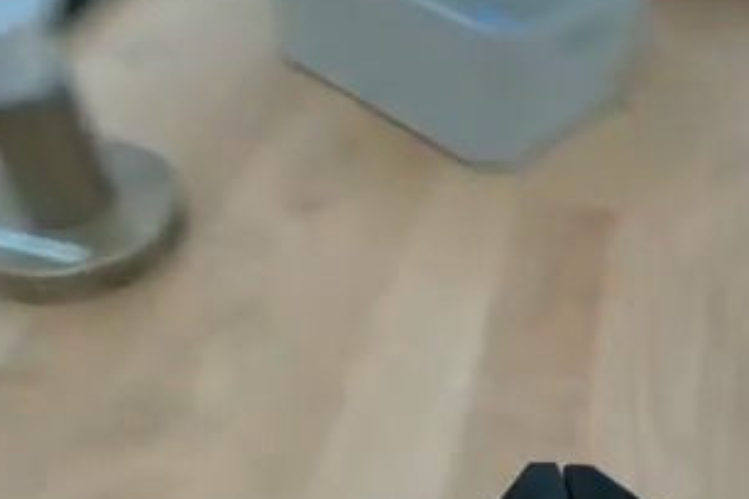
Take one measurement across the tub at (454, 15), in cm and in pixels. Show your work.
Physical span ≈ 20.4 cm
Edge pixels: (280, 35), (637, 35)
Span in pixels = 637 − 280 = 357 px
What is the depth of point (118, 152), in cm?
38.2
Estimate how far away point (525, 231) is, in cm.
39.4
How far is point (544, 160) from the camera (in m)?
0.433
